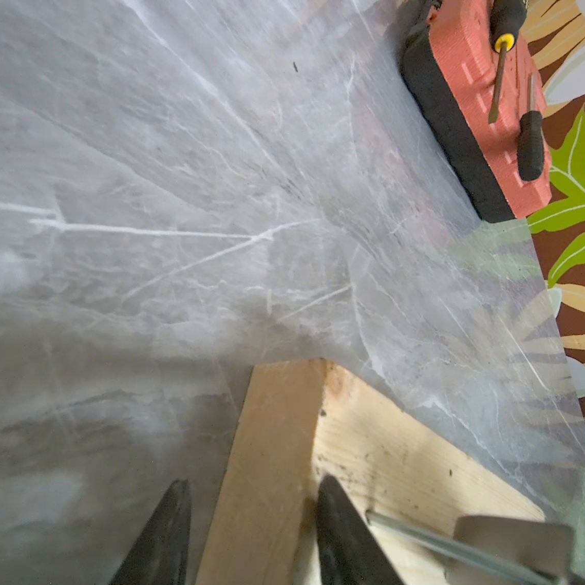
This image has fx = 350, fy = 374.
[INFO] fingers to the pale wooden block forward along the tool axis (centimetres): 1.4
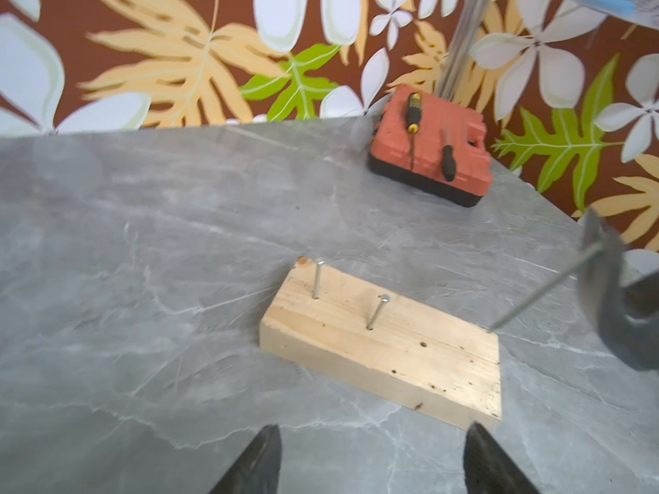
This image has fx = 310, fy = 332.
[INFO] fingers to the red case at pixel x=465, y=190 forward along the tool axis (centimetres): 41.3
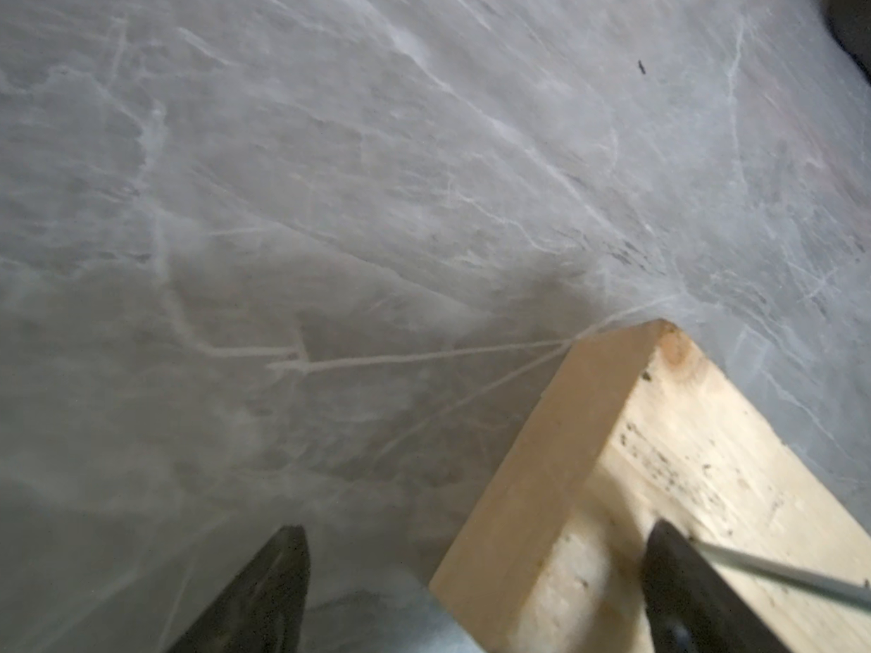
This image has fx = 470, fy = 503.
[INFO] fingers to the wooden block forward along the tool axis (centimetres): 1.6
